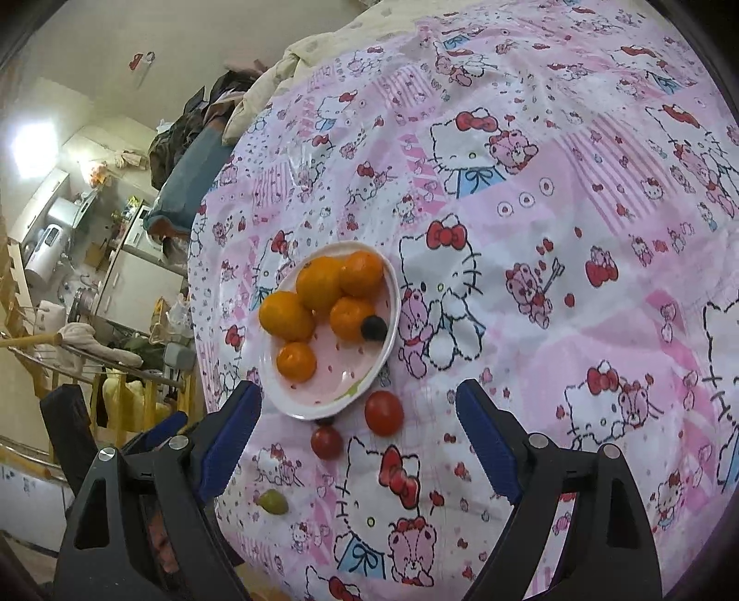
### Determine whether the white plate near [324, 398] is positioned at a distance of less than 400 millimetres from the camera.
yes

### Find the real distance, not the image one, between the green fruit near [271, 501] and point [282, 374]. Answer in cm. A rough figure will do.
Somewhere around 15 centimetres.

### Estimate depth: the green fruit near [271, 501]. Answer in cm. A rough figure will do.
About 25 centimetres from the camera.

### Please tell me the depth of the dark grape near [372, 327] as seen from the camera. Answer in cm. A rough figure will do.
I'd estimate 25 centimetres.

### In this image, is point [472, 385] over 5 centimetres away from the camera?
yes

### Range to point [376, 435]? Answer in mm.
Roughly 232 millimetres from the viewpoint.

